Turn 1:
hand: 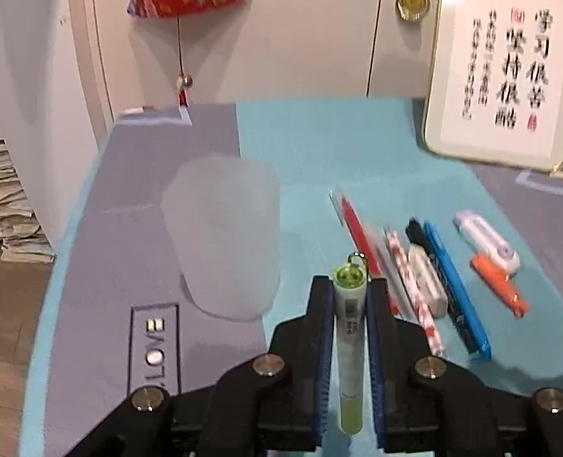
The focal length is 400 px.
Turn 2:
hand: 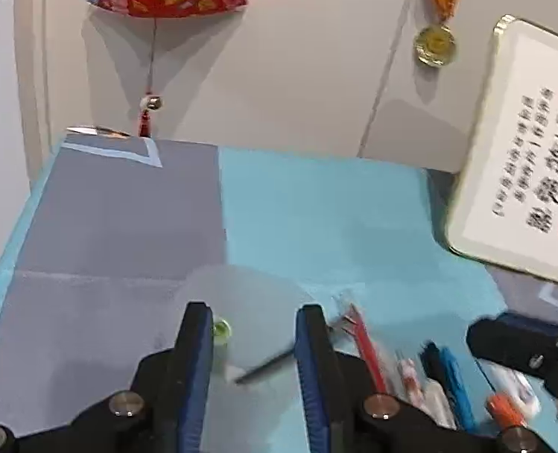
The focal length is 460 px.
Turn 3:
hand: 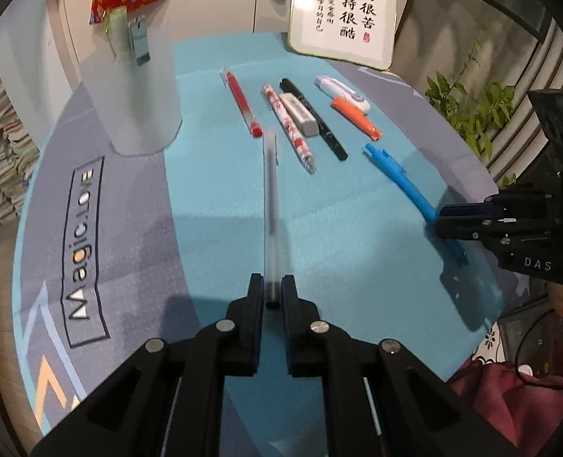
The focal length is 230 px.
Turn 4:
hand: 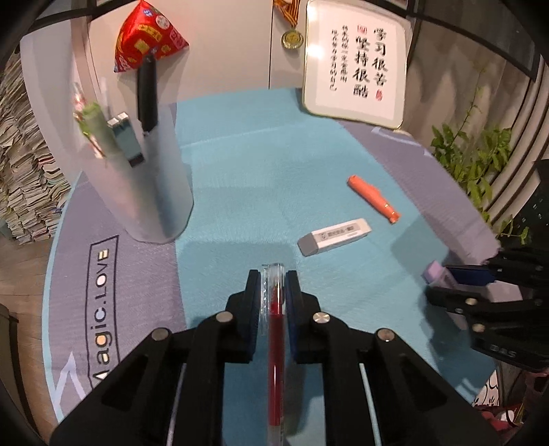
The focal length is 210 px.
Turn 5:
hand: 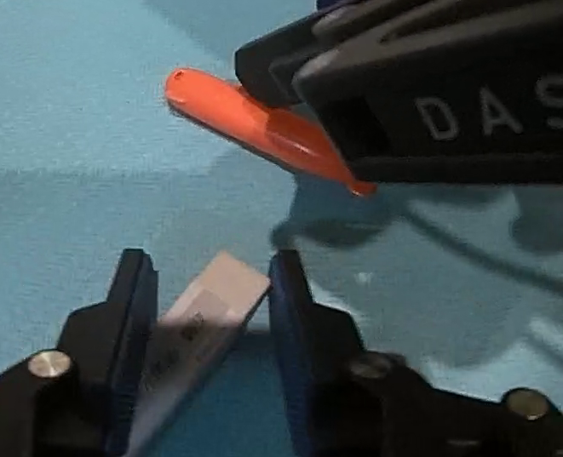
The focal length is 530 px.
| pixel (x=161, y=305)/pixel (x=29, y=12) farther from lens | pixel (x=29, y=12) |
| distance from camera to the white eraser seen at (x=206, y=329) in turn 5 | 0.119 m |
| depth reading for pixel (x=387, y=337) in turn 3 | 0.123 m |
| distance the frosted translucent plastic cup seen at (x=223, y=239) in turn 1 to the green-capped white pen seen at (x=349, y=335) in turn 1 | 0.118 m |
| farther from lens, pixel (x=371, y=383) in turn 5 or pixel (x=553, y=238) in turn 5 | pixel (x=553, y=238) in turn 5 |
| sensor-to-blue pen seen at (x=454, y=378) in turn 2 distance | 0.305 m |
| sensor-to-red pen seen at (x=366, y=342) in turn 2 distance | 0.322 m |
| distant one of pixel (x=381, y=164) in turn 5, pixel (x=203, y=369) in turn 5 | pixel (x=203, y=369) in turn 5 |
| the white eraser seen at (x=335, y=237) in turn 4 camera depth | 0.163 m |
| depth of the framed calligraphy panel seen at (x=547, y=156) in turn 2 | 0.393 m |
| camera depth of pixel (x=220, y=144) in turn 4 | 0.247 m |
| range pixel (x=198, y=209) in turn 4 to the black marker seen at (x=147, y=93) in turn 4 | 0.118 m |
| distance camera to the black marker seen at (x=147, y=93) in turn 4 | 0.084 m |
